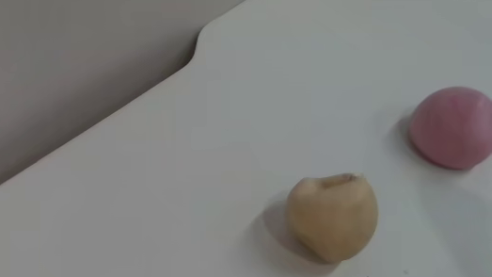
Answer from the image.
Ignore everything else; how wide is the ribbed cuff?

This photo doesn't show any ribbed cuff.

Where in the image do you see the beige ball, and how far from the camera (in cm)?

(332, 217), 34.6 centimeters

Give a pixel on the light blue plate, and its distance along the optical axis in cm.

I can't find the light blue plate in this picture.

